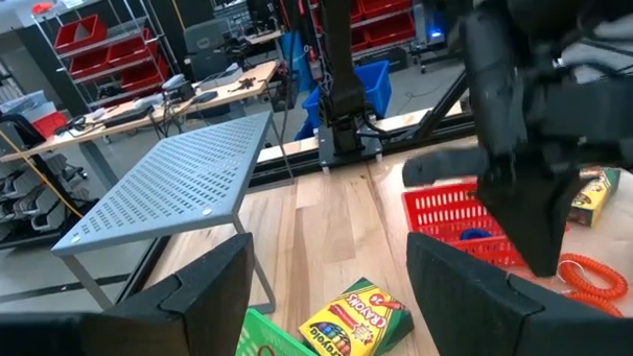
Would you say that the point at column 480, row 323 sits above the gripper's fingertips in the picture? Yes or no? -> No
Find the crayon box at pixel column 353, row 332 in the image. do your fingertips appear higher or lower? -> Higher
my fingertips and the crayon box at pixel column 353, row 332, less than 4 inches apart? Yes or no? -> No
